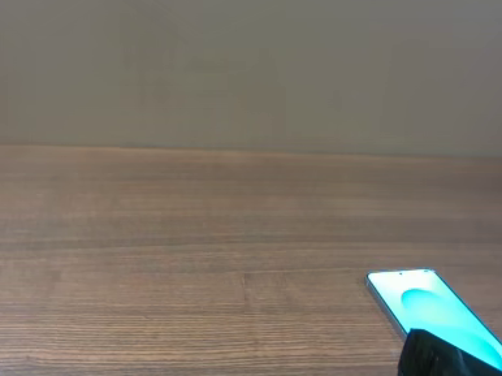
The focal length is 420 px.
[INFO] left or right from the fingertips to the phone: right
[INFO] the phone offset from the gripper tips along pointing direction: 21 cm
